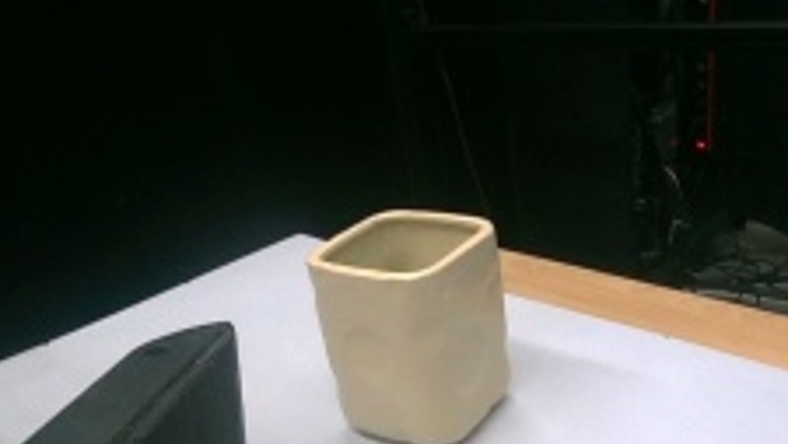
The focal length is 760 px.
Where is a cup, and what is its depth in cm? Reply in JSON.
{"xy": [411, 326], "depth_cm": 36.9}
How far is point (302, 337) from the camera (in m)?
0.555
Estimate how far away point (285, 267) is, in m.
0.679
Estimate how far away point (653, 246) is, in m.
1.957
